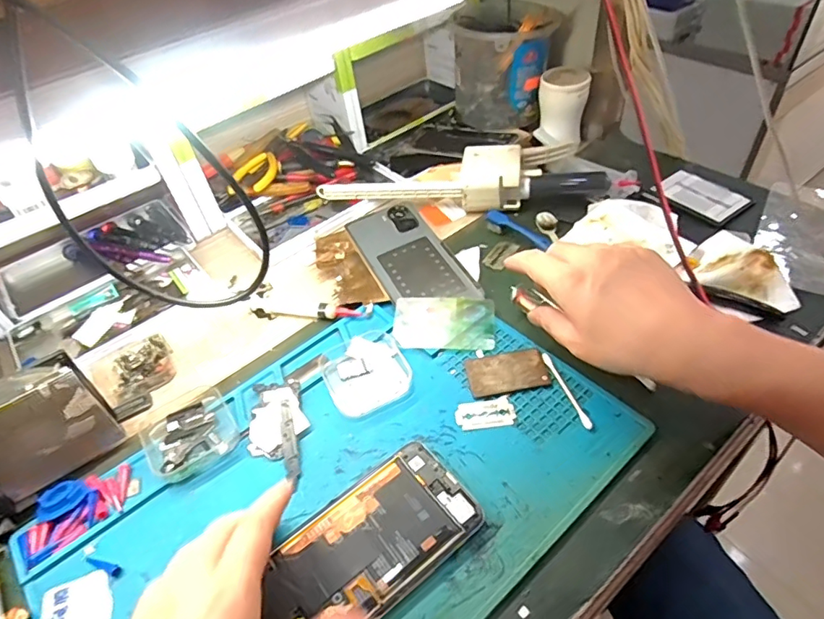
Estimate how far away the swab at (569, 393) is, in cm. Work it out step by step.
Edges: (541, 353), (591, 429)
Physical size ≈ 6.9 cm
Apparent size = √((591 - 541)² + (429 - 353)²) = 91 px
Focal length ≈ 520 px
Distance = focal length × physical size / apparent size = 520 × 6.9 / 91 = 39.4 cm
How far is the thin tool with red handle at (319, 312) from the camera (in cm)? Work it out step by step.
Edges: (250, 311), (373, 311)
Physical size ≈ 11.1 cm
Apparent size = 373 - 250 = 123 px
Distance = focal length × physical size / apparent size = 520 × 11.1 / 123 = 46.9 cm
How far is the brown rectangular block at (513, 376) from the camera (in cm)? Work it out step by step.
Edges: (467, 380), (546, 365)
Physical size ≈ 6.3 cm
Apparent size = √((546 - 467)² + (380 - 365)²) = 80 px
Distance = focal length × physical size / apparent size = 520 × 6.3 / 80 = 41.0 cm
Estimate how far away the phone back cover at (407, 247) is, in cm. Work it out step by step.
Edges: (397, 203), (476, 298)
Physical size ≈ 12.1 cm
Apparent size = √((476 - 397)² + (298 - 203)²) = 124 px
Distance = focal length × physical size / apparent size = 520 × 12.1 / 124 = 50.7 cm
